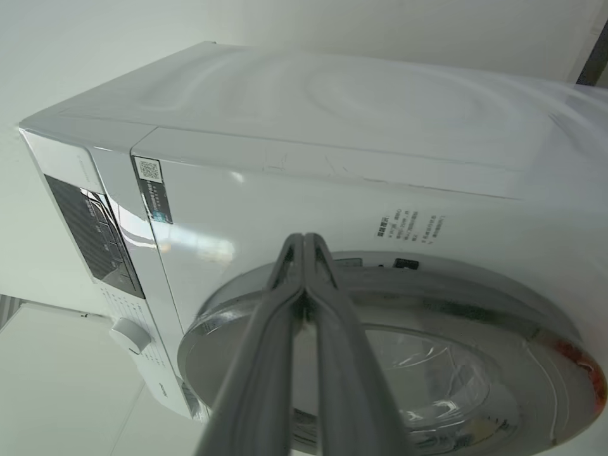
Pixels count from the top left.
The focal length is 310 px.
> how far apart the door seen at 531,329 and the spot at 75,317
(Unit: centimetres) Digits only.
195.4
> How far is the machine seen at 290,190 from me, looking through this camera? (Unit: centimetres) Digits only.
24.7
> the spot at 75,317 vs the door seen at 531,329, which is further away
spot at 75,317
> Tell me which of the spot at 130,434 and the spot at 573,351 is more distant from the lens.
spot at 130,434
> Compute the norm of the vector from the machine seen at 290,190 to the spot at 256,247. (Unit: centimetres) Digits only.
7.4
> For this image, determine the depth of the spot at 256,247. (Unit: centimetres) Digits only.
29.1
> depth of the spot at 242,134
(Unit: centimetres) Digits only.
28.7
